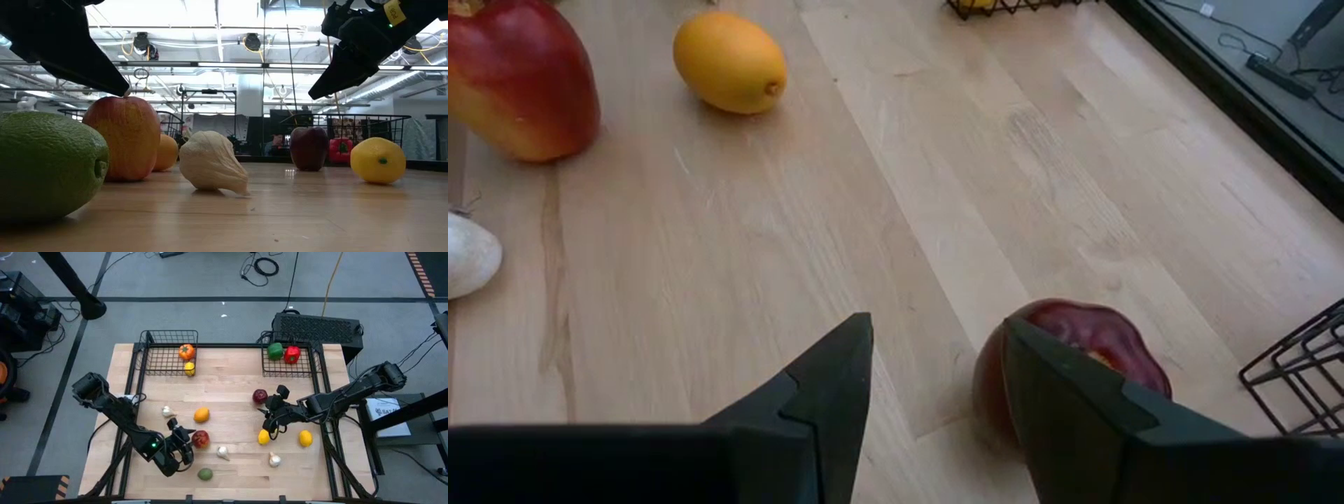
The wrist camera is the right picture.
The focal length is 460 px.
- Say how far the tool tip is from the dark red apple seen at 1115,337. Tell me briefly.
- Roughly 0.092 meters.
